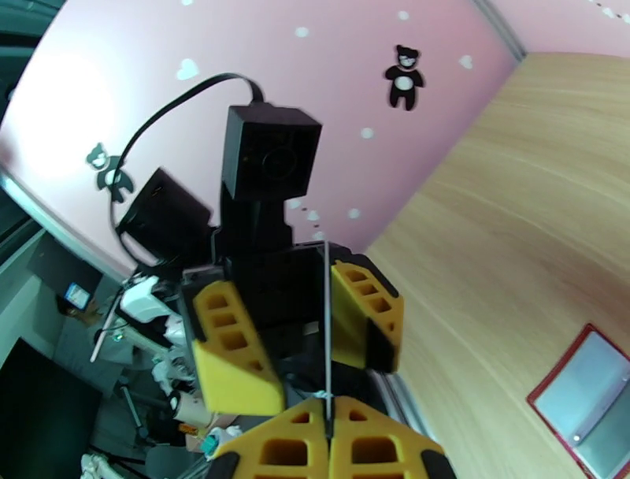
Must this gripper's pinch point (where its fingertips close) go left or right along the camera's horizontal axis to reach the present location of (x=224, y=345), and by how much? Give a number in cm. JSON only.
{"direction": "left", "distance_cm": 4.3}

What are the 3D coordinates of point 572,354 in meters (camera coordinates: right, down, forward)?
(0.248, 0.107, 0.246)

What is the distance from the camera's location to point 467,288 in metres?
0.420

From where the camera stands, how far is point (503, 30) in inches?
22.16

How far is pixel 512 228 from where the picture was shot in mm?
407

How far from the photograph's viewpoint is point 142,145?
56.1 centimetres

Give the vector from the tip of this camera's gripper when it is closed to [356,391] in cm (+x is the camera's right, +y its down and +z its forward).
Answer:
(4.0, 15.6, 35.5)

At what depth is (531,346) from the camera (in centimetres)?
29.7

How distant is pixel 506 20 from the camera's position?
544 mm

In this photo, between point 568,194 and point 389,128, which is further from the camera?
point 389,128

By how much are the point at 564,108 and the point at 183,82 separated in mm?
699

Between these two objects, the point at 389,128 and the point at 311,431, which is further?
the point at 389,128

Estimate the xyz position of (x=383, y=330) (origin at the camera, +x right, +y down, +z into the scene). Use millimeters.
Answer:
(26, 37, 145)

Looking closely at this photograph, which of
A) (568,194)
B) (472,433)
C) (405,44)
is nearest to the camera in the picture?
(472,433)

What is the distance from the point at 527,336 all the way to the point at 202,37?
710 mm

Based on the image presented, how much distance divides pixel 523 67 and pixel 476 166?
1.042 feet

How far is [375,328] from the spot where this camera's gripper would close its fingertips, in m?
0.063

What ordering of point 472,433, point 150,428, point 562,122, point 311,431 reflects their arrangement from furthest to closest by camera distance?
1. point 150,428
2. point 562,122
3. point 472,433
4. point 311,431

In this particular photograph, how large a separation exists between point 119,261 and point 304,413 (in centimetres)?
73.5

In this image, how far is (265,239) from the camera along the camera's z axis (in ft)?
0.650

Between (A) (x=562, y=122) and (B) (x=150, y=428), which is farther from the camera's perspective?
(B) (x=150, y=428)

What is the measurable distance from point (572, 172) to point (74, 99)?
0.908m

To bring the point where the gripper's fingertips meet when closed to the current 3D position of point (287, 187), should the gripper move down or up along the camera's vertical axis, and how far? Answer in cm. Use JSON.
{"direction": "up", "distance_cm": 8.0}

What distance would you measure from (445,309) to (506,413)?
183 millimetres

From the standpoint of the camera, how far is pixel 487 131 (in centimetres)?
56.0

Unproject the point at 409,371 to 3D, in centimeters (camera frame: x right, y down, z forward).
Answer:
(11.2, 16.7, 41.9)

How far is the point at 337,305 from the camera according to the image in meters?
0.174
